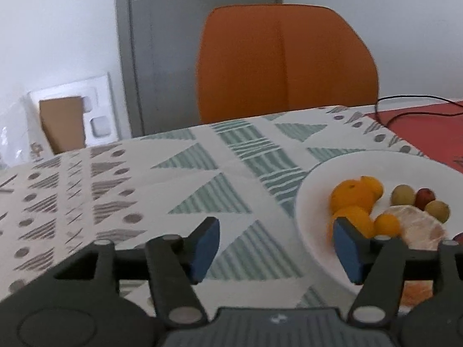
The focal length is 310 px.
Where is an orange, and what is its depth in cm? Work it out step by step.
Position in the image: (352, 192)
Edge pixels: (330, 196), (374, 197)
Apparent span = sqrt((374 - 330)**2 + (197 - 196)**2) = 44 px
Physical span ~ 4.0 cm
Distance from the camera = focal length * physical span / apparent span = 310 * 4.0 / 44 = 28.2 cm
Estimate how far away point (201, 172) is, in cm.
34.5
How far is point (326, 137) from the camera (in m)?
0.43
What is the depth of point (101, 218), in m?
0.27
